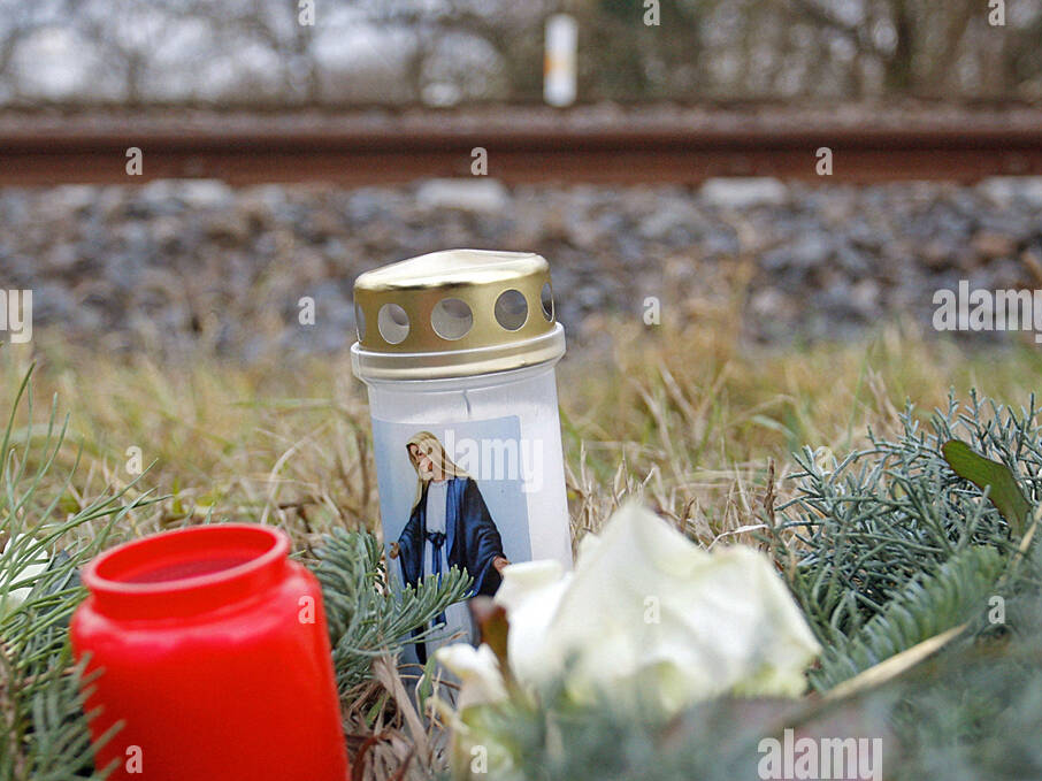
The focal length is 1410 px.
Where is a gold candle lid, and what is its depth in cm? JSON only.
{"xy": [454, 316], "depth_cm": 47.1}
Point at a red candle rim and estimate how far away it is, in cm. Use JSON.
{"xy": [186, 568], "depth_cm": 41.5}
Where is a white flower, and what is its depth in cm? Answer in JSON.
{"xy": [644, 621], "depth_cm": 36.1}
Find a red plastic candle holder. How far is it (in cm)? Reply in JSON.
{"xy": [215, 695], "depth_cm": 38.3}
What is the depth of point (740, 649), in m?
0.352
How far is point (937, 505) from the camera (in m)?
0.457
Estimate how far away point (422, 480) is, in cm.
48.4
